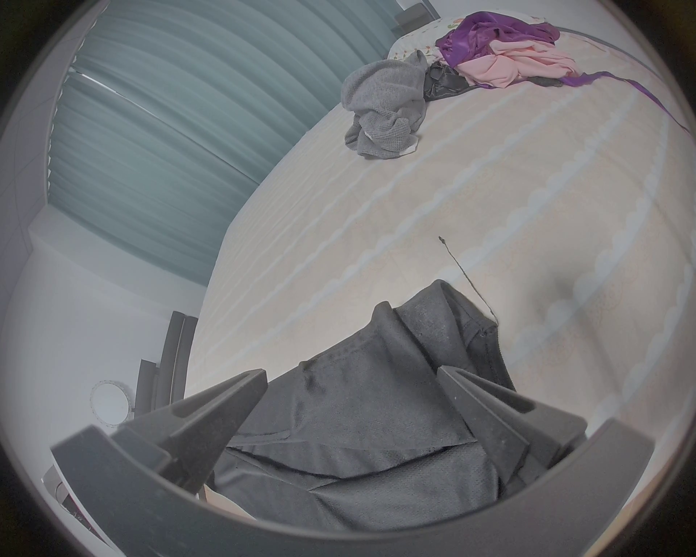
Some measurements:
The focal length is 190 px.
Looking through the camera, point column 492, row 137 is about 155 millimeters away.
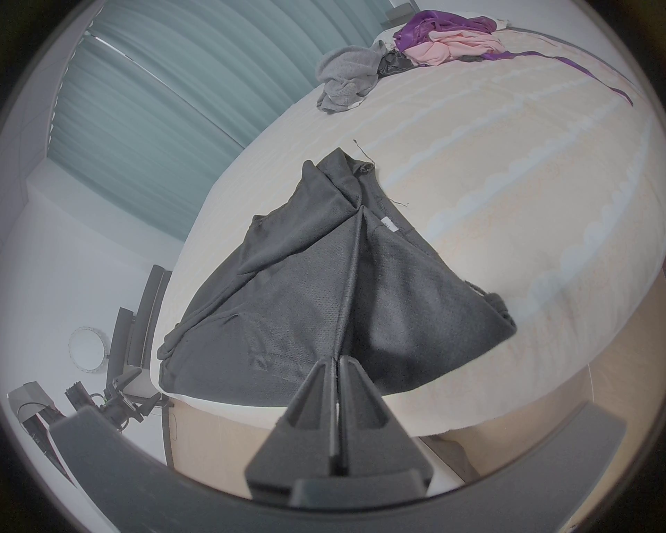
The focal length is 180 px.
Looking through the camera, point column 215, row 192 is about 874 millimeters away.
